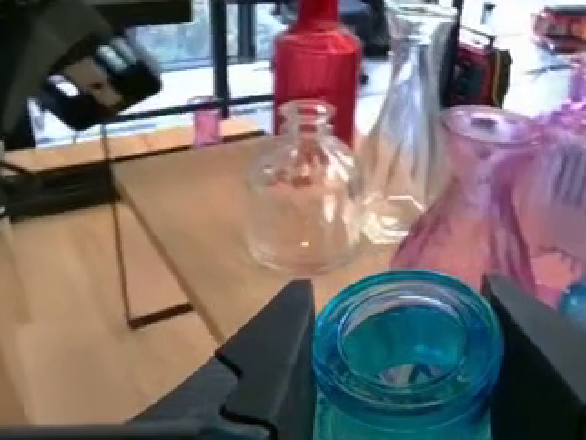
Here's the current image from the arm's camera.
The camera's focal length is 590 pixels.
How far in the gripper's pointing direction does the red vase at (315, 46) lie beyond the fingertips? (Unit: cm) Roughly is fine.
Close to 30 cm.

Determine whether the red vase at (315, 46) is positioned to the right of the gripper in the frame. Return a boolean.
False

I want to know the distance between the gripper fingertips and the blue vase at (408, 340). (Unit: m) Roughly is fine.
Something like 0.01 m.

